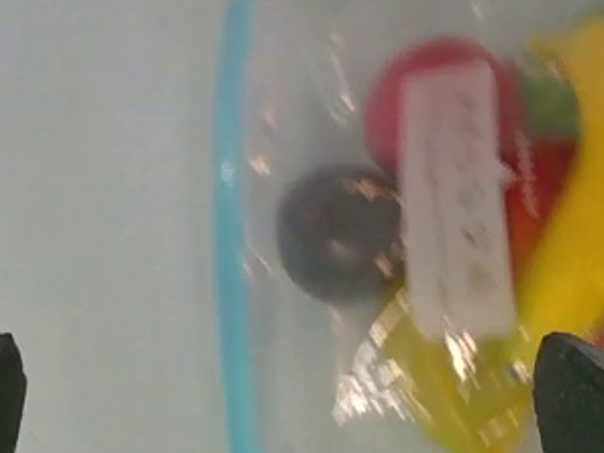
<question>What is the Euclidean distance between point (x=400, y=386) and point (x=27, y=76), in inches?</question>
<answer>11.8 inches</answer>
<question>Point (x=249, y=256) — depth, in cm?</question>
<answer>44.9 centimetres</answer>
